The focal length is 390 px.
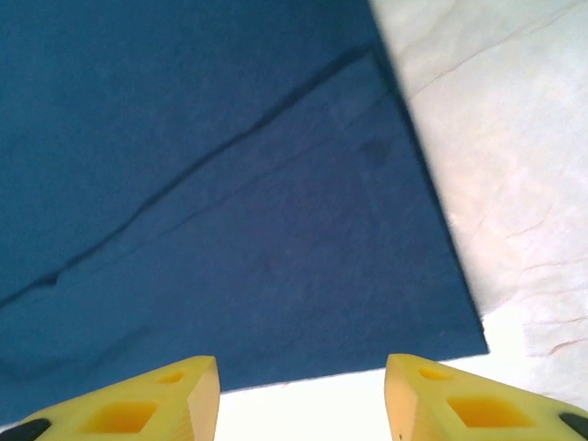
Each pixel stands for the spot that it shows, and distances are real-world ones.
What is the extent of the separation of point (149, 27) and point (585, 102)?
186 mm

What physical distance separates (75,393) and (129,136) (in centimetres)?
20.5

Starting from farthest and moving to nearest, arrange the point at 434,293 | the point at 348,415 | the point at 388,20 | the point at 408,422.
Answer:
the point at 348,415 → the point at 434,293 → the point at 388,20 → the point at 408,422

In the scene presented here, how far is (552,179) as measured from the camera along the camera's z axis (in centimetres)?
15.1

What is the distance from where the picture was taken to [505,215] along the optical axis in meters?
0.160

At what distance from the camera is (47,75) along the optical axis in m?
0.213

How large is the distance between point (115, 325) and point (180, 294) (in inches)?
2.39

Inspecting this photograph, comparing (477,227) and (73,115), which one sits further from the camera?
(73,115)

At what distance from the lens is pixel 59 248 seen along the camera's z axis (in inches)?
9.87

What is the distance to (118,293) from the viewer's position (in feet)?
0.798

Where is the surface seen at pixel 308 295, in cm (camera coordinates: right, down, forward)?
(0.8, 3.9, 20.1)

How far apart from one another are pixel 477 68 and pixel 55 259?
10.36 inches

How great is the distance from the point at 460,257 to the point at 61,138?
222 mm

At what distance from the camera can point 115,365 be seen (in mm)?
264

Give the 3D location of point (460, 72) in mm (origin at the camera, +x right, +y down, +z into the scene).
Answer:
(64, -57, 151)

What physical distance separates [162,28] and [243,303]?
144 mm

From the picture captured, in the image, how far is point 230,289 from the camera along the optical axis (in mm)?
216

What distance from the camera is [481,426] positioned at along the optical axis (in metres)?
0.070

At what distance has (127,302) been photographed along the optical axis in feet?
0.798

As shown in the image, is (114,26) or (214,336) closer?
(114,26)

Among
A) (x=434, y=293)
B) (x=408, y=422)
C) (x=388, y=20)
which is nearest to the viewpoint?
(x=408, y=422)

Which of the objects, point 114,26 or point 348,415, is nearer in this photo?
point 114,26

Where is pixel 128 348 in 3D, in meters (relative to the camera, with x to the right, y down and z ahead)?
(-0.109, 0.085, 0.255)
